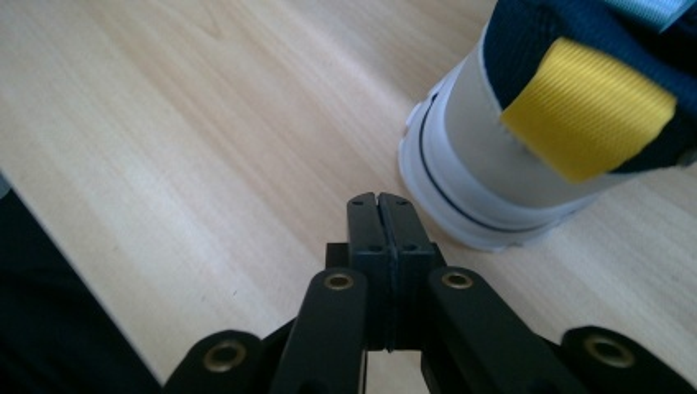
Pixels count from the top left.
[request] Work out how far the spot at <388, 329> is from the camera's viewpoint. Roughly is fine. Reply in plain English.
[reply] About 8 cm.
[request] Which one is closer up, the spot at <561, 255> or the spot at <110, 27>? Reply in plain English.
[reply] The spot at <561, 255> is the nearer one.
[request] Does the spot at <66, 217> lie beyond 30 cm of the camera? (yes/no)
[reply] No
[request] Depth of the spot at <262, 243> from the viewer? Roughly is fine. Reply in plain English.
[reply] Roughly 16 cm from the viewpoint.
